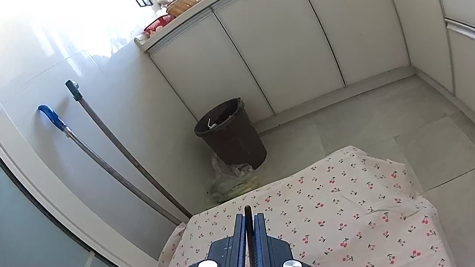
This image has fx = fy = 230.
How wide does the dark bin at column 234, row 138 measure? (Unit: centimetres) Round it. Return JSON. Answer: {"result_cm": 21}
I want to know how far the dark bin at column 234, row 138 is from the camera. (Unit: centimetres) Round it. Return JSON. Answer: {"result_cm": 98}
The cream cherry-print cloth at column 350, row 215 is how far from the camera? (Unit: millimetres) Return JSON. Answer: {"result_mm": 379}
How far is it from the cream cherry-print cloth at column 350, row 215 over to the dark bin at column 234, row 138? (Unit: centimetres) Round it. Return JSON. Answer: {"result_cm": 68}
